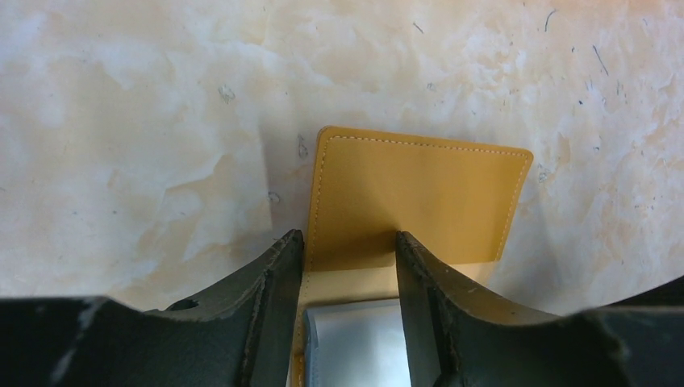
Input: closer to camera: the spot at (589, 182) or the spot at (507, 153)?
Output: the spot at (507, 153)
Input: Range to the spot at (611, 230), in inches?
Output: about 9.6 in
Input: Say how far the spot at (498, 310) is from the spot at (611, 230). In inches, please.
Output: about 9.2 in
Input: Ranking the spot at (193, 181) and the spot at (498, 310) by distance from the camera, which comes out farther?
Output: the spot at (193, 181)
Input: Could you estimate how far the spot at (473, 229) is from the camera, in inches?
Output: about 7.3 in
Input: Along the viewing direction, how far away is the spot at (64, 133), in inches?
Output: about 4.8 in
